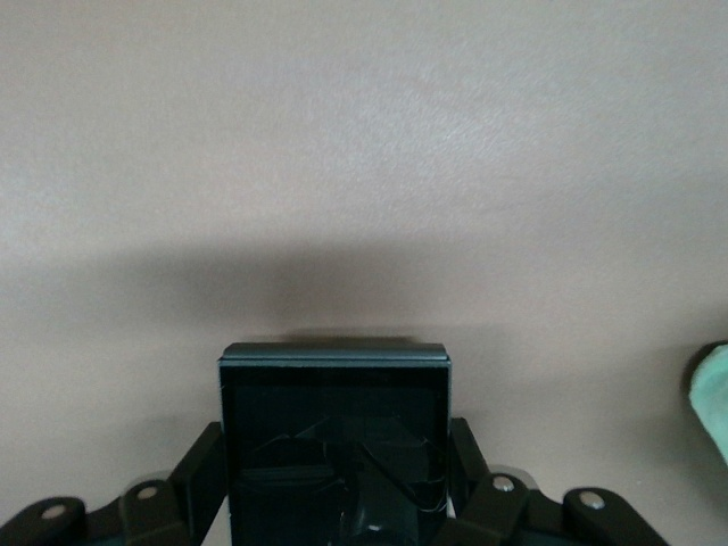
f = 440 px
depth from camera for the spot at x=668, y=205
approximately 6 inches
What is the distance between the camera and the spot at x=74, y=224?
approximately 6 inches
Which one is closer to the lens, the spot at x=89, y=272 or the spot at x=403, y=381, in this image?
the spot at x=403, y=381
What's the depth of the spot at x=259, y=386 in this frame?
approximately 5 inches
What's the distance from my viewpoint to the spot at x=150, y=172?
approximately 6 inches
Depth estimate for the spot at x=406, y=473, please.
approximately 5 inches
